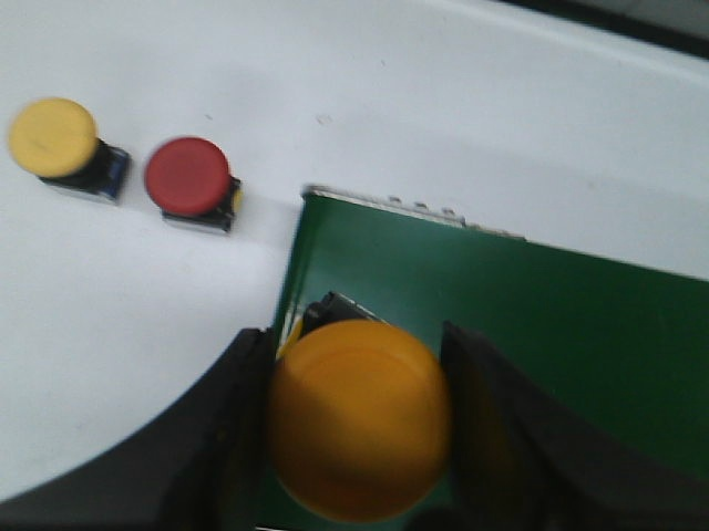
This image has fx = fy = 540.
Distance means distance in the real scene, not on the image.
direct distance pixel (146,300)–pixel (283,404) = 235 mm
pixel (443,80) depth from viewpoint = 360 mm
camera proximity pixel (146,300) vs pixel (589,393) = pixel (589,393)
pixel (28,115) distance from lens = 250 mm
